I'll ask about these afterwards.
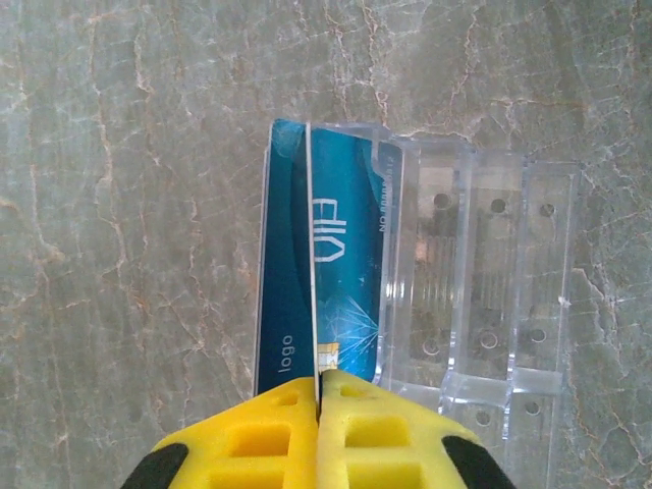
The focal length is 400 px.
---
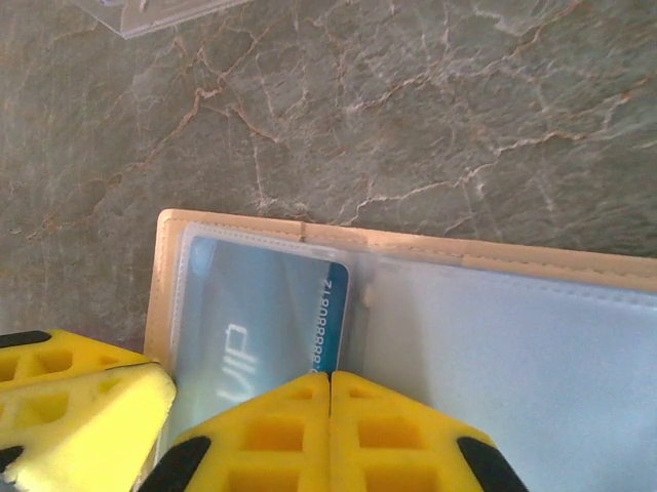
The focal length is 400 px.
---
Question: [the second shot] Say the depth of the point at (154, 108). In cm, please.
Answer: 15.8cm

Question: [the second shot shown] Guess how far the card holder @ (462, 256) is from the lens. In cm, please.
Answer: 8.7cm

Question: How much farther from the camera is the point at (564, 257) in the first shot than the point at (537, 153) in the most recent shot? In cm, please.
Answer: 11.2cm

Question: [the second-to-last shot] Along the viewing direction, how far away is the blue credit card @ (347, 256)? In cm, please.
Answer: 13.4cm

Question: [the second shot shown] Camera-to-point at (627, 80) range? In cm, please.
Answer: 7.3cm

